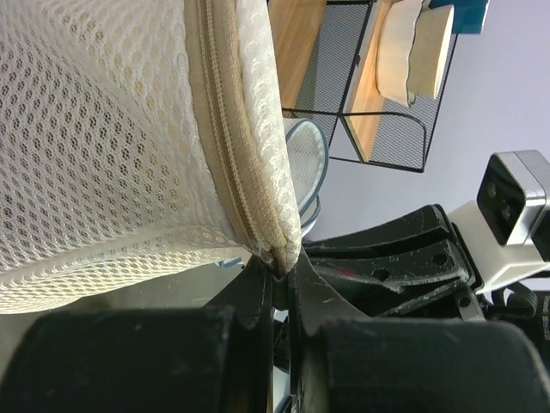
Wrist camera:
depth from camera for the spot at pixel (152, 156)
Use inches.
4.5 inches.
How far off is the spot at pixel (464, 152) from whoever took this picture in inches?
25.9 inches.
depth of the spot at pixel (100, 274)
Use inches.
5.5 inches.
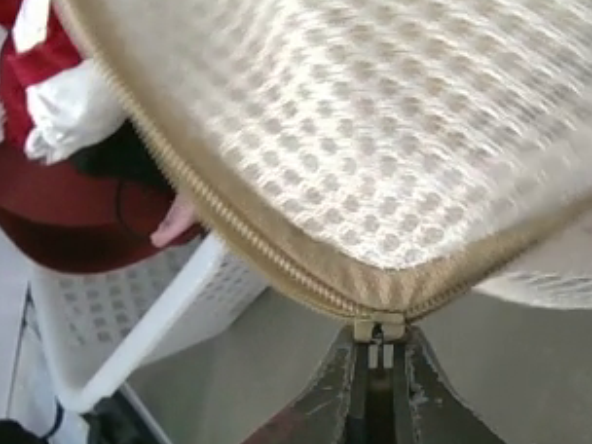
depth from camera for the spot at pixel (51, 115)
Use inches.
16.2 inches.
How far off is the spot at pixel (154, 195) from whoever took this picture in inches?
18.5 inches.
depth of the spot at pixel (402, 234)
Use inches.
5.5 inches.
